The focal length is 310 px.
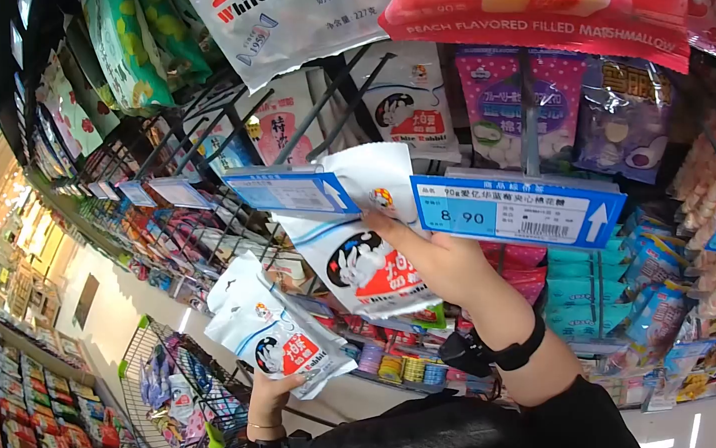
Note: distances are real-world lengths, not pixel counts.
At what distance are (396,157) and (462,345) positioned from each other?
0.20 metres

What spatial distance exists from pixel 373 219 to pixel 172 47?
226 millimetres

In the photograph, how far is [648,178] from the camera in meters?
0.29

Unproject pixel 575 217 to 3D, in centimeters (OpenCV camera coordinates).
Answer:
(9.8, -0.3, 11.4)

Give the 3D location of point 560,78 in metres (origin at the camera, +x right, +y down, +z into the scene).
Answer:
(0.203, -0.151, 0.238)

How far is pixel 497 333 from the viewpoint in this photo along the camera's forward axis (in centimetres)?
24.4

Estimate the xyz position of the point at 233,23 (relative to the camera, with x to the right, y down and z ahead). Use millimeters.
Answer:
(-83, -124, 153)

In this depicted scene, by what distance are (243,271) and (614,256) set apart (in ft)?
1.82

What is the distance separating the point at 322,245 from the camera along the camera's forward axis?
24.5cm

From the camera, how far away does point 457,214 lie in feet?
0.48

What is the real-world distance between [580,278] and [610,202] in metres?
0.36

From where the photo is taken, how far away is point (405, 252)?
22.8 centimetres

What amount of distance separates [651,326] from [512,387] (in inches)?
10.70

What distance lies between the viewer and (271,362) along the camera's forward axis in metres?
0.38

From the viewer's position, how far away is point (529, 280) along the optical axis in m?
0.40

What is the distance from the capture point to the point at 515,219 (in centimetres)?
13.2

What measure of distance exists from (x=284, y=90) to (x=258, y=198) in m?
0.22

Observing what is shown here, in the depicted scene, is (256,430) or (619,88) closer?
(619,88)

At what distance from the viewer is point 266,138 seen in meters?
0.41
